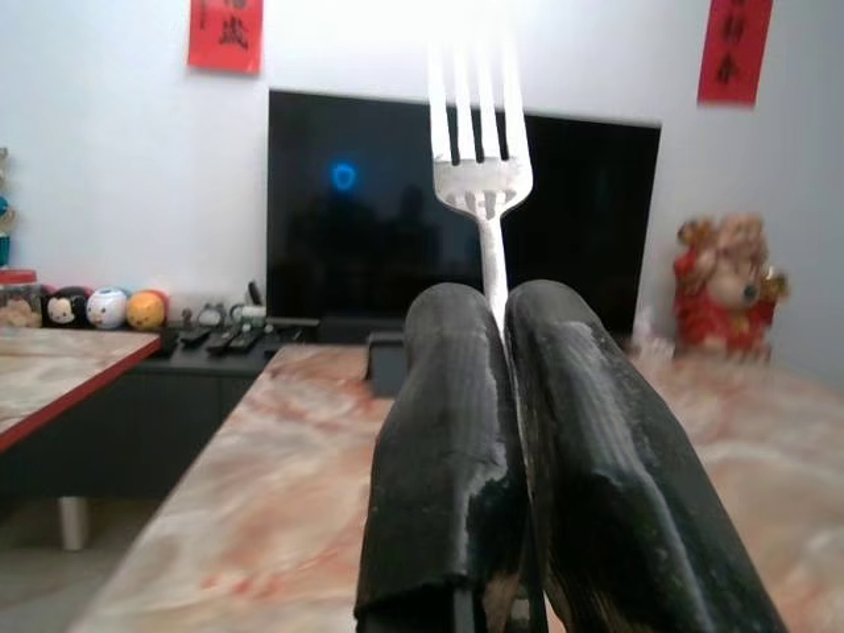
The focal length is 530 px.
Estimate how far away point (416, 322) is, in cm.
8.9
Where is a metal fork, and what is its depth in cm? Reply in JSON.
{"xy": [482, 190], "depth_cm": 12.2}
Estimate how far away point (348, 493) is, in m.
0.438
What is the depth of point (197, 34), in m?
1.420
